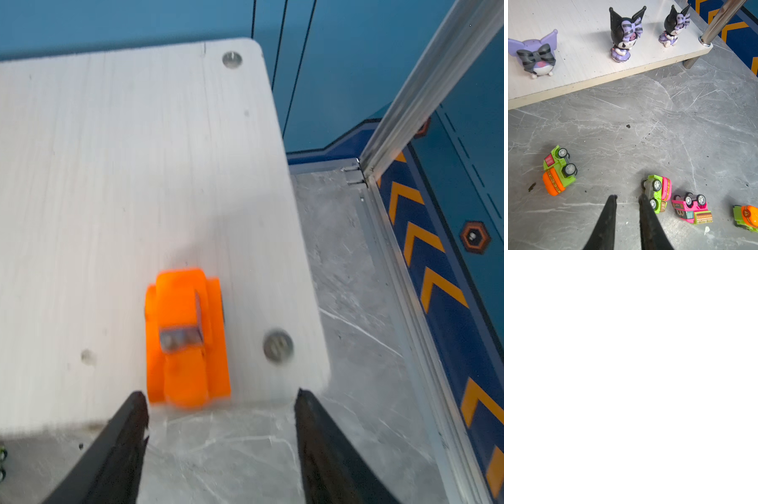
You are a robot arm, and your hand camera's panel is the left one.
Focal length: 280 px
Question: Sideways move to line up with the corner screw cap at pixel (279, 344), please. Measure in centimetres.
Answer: 2.5 centimetres to the right

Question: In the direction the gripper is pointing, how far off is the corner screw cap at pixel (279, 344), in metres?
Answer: ~0.022 metres

